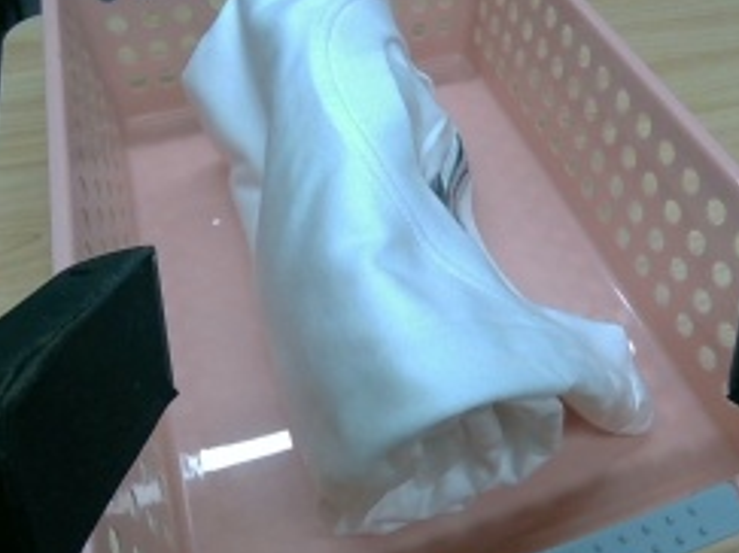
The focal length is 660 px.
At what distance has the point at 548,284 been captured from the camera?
280mm

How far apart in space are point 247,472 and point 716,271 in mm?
177

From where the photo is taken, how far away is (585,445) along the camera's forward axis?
0.237m

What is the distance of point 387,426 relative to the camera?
0.155 meters

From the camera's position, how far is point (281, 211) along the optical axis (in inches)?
7.96

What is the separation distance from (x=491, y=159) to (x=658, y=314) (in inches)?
4.51

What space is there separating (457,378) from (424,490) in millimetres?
67

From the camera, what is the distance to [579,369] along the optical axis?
0.172 m

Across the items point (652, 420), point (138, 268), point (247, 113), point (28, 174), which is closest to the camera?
point (138, 268)

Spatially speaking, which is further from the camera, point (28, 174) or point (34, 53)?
point (34, 53)

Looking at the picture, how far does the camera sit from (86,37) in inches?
12.02

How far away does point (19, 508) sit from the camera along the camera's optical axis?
0.066m

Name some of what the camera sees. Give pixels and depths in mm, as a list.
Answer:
- pink basket [649, 199]: 246 mm

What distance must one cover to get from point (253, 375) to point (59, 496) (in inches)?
7.33

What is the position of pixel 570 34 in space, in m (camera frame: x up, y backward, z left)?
(0.102, -0.275, -0.085)

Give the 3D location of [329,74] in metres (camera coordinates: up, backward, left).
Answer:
(0.064, -0.210, 0.012)

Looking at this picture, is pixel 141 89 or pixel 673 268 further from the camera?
pixel 141 89

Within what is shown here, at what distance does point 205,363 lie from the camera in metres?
0.261
